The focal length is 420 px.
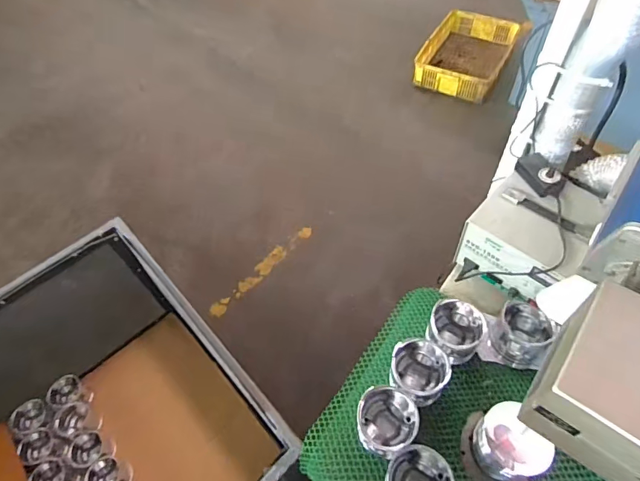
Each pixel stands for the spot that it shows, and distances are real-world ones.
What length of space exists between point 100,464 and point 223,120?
5.213ft

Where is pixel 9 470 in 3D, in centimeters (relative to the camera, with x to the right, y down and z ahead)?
(-79.1, 58.5, 110.9)

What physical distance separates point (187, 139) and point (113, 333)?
1010mm

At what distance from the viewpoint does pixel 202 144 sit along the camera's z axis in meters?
2.13

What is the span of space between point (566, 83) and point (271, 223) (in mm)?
1412

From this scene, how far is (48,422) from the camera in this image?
1.21m

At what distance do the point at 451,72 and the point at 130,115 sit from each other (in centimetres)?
168.5

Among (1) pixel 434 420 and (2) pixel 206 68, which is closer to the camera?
(1) pixel 434 420

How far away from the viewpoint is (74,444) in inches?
45.82

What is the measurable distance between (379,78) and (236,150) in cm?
89.2

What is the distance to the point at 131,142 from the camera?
2143 millimetres

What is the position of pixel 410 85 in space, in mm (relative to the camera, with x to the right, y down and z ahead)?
(496, -849, 2235)

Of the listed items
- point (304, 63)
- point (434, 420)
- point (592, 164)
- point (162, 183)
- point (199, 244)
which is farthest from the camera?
point (304, 63)

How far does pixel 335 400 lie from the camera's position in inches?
27.99

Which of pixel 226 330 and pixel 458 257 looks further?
pixel 226 330

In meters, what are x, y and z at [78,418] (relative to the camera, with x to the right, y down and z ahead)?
(-0.673, 0.496, 1.202)

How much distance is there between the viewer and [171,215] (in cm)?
199.0

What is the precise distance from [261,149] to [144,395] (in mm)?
1263

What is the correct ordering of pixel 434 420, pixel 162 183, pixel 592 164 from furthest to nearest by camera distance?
pixel 162 183 > pixel 592 164 > pixel 434 420

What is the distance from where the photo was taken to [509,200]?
75.4 centimetres

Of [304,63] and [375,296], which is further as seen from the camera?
[304,63]

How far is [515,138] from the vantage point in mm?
830

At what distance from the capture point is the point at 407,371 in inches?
27.69
